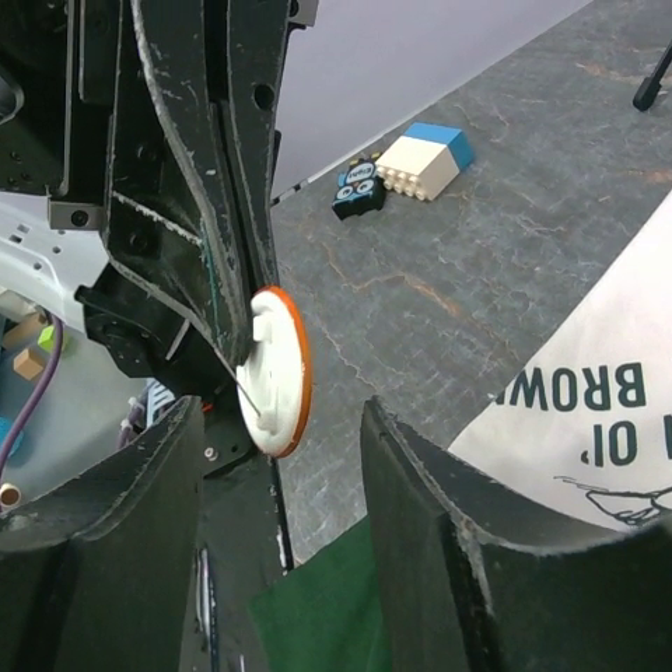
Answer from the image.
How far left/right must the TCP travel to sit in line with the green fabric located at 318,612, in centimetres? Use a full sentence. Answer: Laterally, the green fabric located at 318,612 lies away from the gripper tips by 2.0 centimetres right.
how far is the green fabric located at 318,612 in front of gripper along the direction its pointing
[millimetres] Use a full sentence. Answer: The green fabric located at 318,612 lies ahead of the gripper tips, along the gripper axis, by 18 millimetres.
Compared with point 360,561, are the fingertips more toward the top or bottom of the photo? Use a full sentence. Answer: The fingertips are closer to the top edge than point 360,561.
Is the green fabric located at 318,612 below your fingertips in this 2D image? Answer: Yes.
